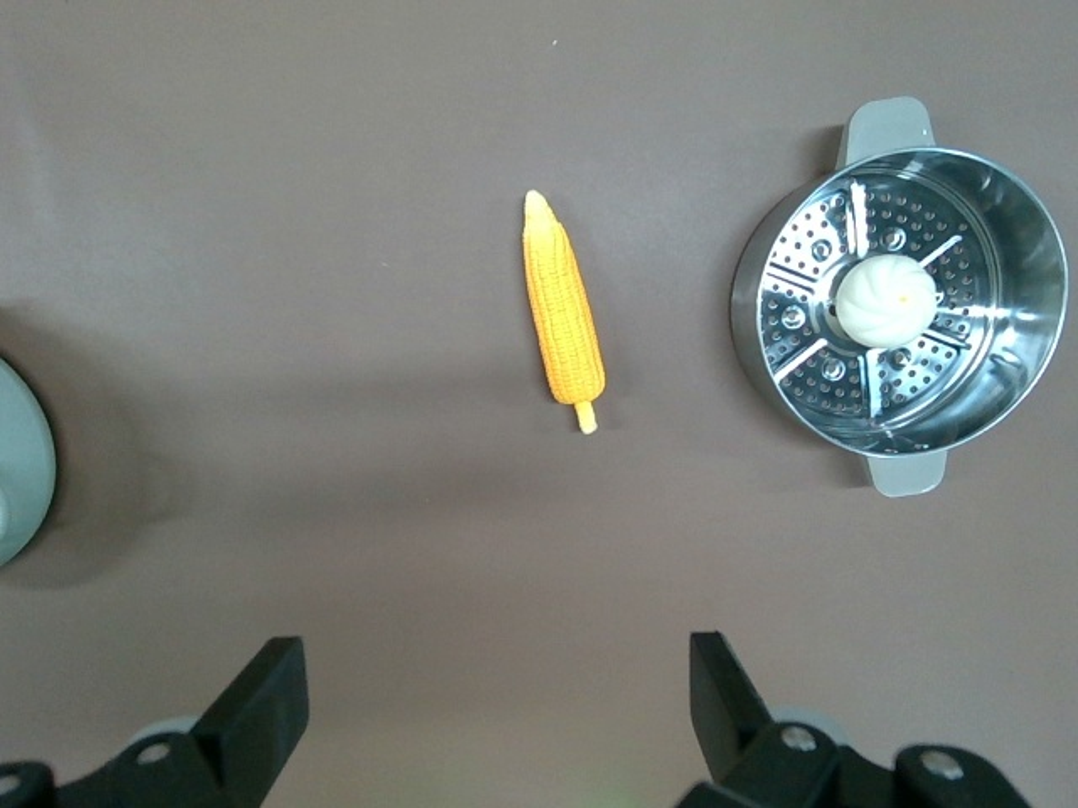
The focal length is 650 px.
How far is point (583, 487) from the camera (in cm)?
60.6
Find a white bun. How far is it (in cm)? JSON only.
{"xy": [885, 302], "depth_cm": 53.3}
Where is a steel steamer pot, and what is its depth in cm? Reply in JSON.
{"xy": [741, 310], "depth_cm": 54.0}
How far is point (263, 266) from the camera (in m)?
0.575
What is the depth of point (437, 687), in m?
0.647
